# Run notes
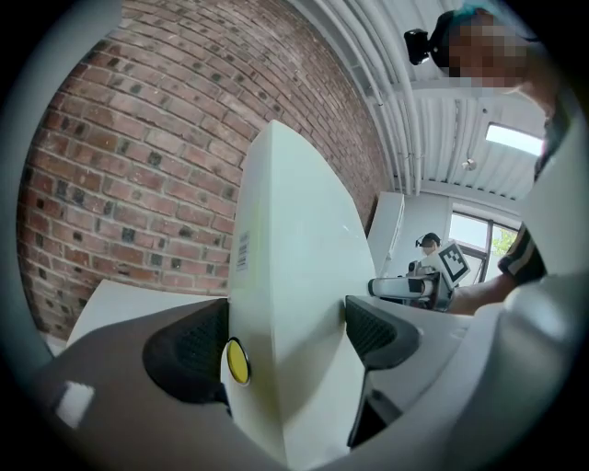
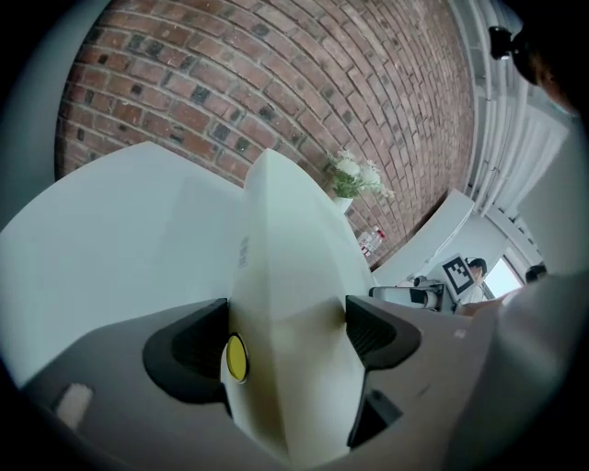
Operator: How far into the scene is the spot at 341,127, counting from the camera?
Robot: The spot at 341,127 has a depth from the camera of 385 millimeters.
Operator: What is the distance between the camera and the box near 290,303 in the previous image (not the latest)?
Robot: From the lens, the box near 290,303 in the previous image (not the latest) is about 71 millimeters away.
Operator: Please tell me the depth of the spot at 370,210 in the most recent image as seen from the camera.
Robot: From the lens, the spot at 370,210 in the most recent image is about 722 millimeters away.
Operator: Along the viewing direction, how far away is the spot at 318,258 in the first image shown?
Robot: Measured from the camera, the spot at 318,258 in the first image shown is 99 millimeters away.
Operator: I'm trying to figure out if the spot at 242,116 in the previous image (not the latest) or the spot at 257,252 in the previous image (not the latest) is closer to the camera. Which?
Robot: The nearer to the camera, of the spot at 242,116 in the previous image (not the latest) and the spot at 257,252 in the previous image (not the latest), is the spot at 257,252 in the previous image (not the latest).
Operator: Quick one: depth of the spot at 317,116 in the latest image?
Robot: Looking through the camera, the spot at 317,116 in the latest image is about 344 millimeters away.
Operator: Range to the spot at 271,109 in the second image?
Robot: Measured from the camera, the spot at 271,109 in the second image is 301 millimeters away.
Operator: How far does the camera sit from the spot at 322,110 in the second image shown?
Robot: The spot at 322,110 in the second image shown sits 335 millimeters from the camera.
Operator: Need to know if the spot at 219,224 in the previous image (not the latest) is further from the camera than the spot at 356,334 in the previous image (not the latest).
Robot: yes
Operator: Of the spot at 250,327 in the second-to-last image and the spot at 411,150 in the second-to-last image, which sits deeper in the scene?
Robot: Looking at the spot at 250,327 in the second-to-last image and the spot at 411,150 in the second-to-last image, the one further back is the spot at 411,150 in the second-to-last image.
